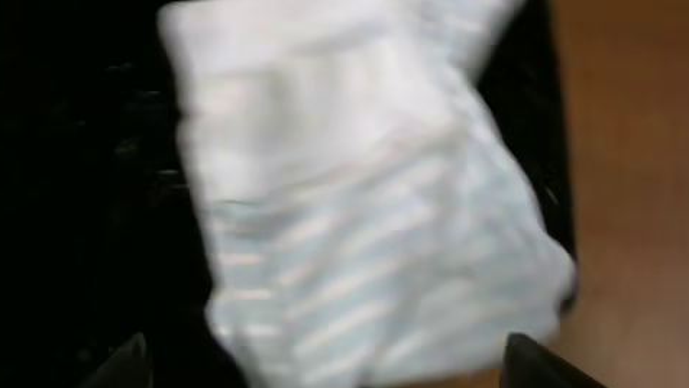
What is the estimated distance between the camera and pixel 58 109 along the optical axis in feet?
0.531

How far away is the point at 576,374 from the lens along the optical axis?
0.076 m

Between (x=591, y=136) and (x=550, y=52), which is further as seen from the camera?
(x=591, y=136)

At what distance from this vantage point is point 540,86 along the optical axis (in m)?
0.191

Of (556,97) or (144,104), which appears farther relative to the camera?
(556,97)

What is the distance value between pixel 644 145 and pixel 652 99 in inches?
1.35

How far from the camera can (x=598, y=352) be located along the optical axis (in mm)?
307

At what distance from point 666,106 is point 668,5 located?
76 mm

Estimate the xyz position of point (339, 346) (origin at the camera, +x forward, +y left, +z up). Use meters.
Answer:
(0.142, 0.002, -0.046)

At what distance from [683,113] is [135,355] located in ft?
1.244

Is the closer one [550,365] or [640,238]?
[550,365]

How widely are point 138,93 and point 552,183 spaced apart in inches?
6.29

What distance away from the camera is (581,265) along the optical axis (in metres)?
0.314

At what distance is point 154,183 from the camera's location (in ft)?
0.522

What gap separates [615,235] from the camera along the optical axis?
1.043 feet

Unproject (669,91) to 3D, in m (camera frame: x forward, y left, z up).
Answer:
(0.334, -0.227, 0.072)

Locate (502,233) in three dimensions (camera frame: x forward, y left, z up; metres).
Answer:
(0.152, -0.050, -0.013)

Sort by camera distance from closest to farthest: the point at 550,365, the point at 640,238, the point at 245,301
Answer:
the point at 550,365
the point at 245,301
the point at 640,238

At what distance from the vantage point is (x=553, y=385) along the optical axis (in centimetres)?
7.5

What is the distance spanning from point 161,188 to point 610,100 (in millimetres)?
307

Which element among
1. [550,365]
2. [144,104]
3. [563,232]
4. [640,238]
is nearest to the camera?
[550,365]

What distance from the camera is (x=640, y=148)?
32.7 cm

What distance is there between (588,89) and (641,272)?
0.423ft
